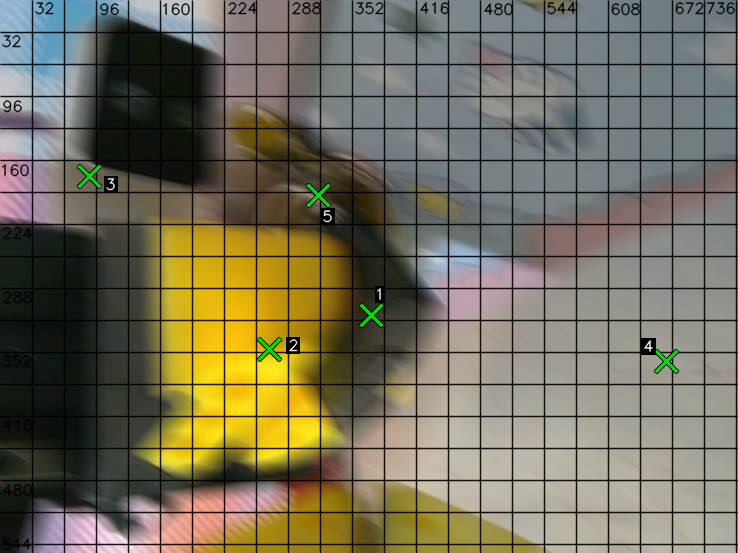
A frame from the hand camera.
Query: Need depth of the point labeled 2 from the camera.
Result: around 11.3 cm
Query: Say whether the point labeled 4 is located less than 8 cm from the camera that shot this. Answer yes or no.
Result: no
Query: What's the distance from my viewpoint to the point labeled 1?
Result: around 11.3 cm
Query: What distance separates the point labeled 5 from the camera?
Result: around 12.7 cm
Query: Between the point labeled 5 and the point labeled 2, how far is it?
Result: around 3.3 cm
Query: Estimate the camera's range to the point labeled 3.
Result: around 17.7 cm
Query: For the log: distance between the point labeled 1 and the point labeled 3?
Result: around 10.8 cm
